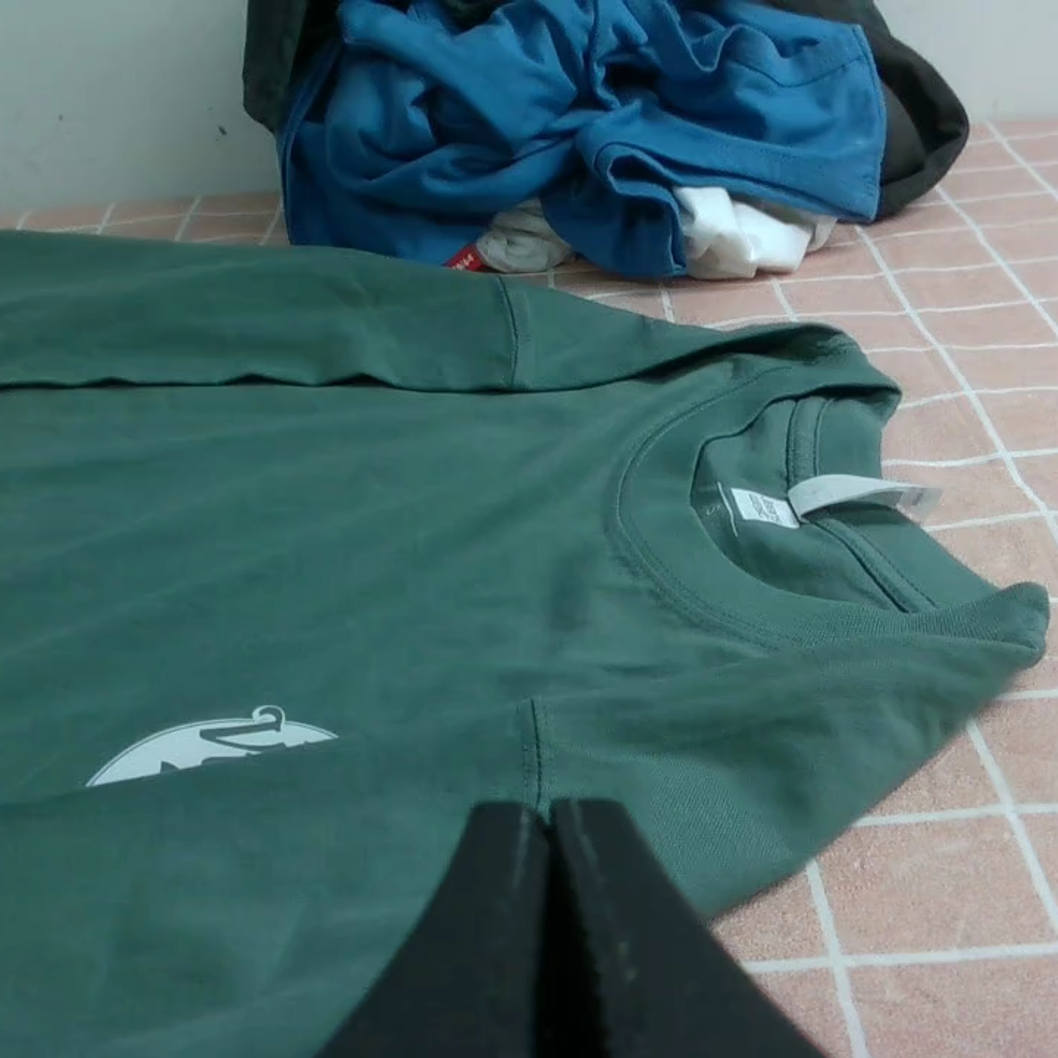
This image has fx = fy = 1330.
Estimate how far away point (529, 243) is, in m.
0.604
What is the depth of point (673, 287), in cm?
58.2
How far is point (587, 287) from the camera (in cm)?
59.3
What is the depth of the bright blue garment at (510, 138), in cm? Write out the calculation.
Physical size ~ 26.1 cm
Edge pixels: (281, 138), (883, 138)
Size in the image = 883 - 281 = 602 px
Distance = focal length * physical size / size in the image = 1330 * 26.1 / 602 = 57.7 cm
